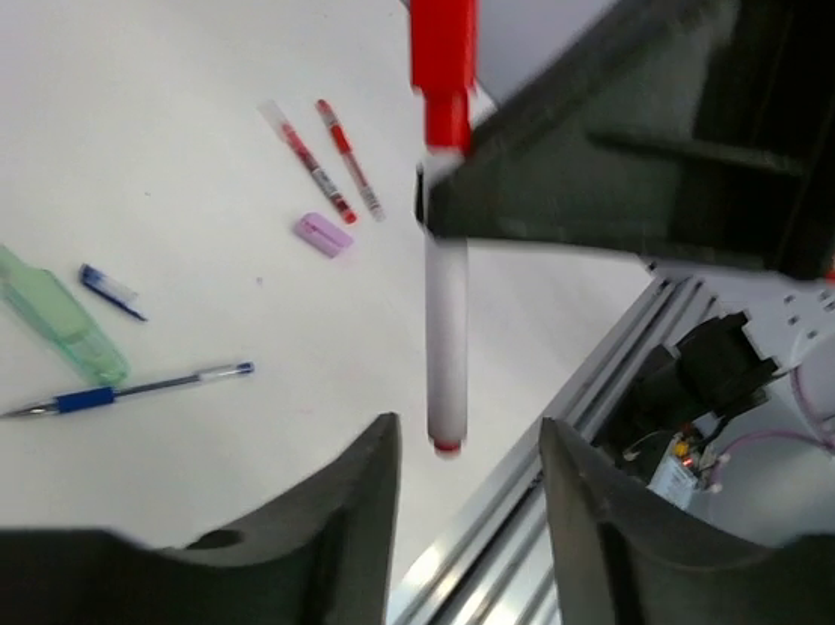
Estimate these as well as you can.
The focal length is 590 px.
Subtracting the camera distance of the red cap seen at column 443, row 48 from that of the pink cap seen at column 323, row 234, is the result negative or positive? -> positive
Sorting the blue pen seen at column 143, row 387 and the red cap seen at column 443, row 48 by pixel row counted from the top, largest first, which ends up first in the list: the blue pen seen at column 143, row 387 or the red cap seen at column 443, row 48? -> the blue pen
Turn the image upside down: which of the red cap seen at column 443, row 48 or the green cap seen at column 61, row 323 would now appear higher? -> the green cap
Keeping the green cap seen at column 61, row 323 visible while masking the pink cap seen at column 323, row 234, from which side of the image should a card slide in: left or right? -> right
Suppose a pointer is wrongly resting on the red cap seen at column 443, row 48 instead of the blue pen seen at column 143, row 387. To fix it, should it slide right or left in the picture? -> left
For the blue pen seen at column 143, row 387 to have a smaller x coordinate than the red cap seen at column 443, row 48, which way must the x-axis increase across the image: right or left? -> right
